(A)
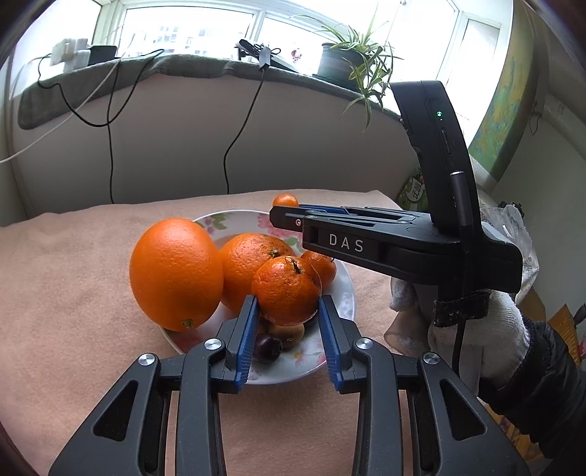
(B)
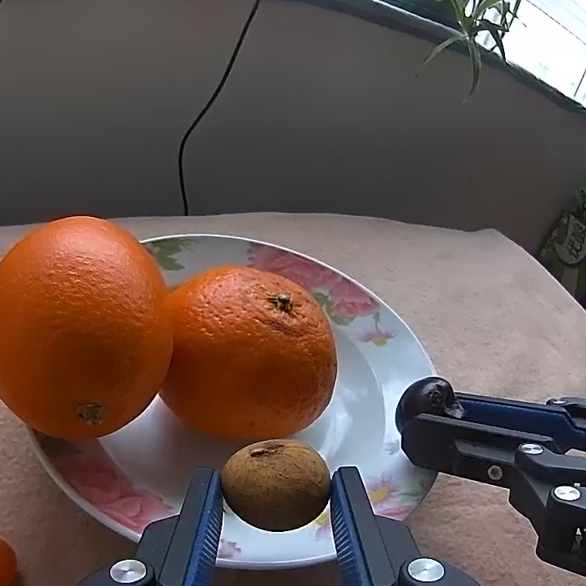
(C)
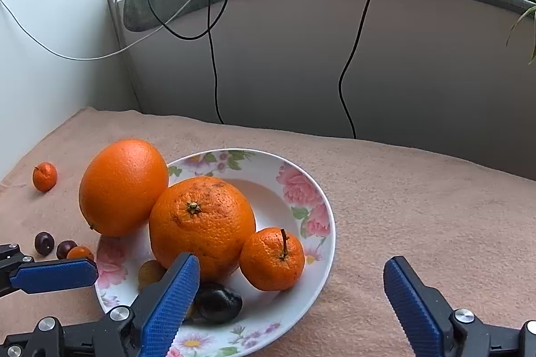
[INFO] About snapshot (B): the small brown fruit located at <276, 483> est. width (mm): 27
